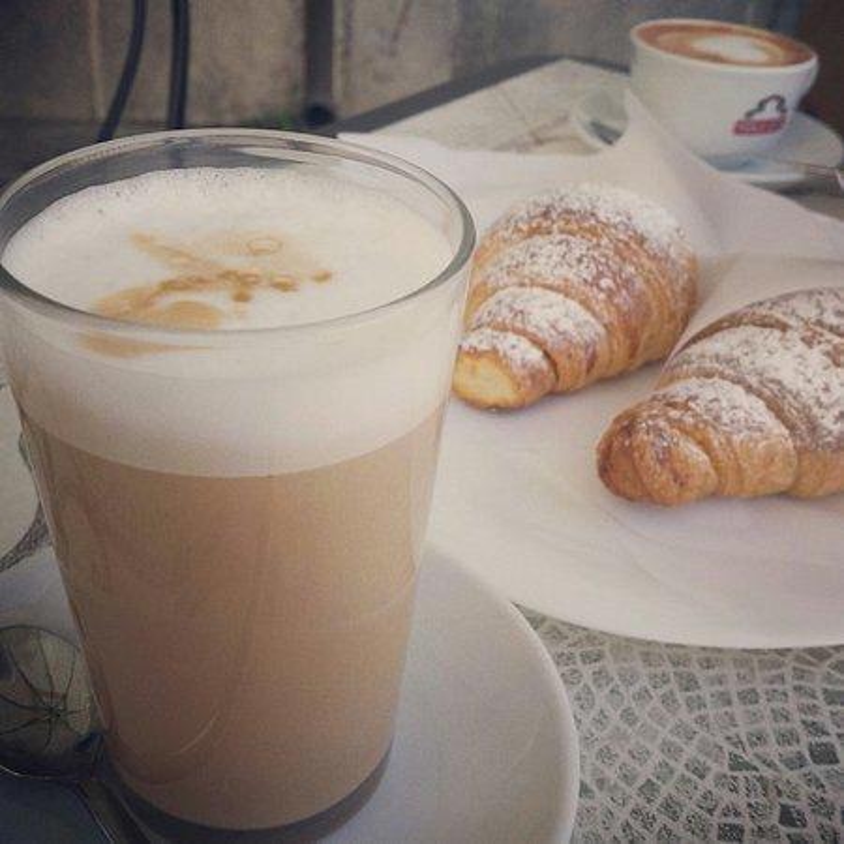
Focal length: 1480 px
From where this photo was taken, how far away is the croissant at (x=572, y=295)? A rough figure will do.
60 centimeters
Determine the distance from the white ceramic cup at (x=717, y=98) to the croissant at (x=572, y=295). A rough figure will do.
18 centimeters
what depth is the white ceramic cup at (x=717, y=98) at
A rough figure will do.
72 centimeters
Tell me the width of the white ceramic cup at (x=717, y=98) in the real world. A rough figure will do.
8 centimeters
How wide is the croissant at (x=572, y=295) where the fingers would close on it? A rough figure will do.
8 centimeters
